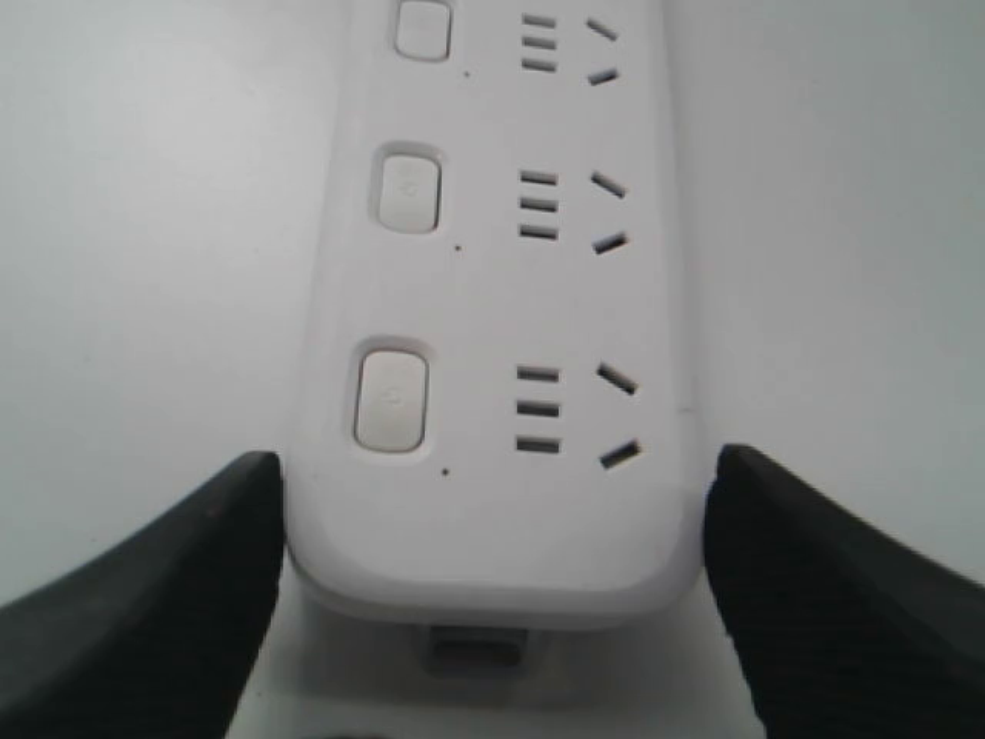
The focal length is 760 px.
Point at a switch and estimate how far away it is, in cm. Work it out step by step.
Position in the image: (390, 396)
Edge pixels: (387, 451), (396, 351)
Size in pixels = sqrt((396 - 387)**2 + (451 - 351)**2) = 100 px
True size ~ 1.6 cm
Depth = focal length * true size / size in pixels = 760 * 1.6 / 100 = 12.2 cm
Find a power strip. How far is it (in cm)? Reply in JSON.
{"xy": [508, 307], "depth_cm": 12.6}
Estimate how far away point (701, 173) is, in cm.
20.1
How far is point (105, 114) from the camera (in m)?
0.176
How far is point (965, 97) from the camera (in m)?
0.232
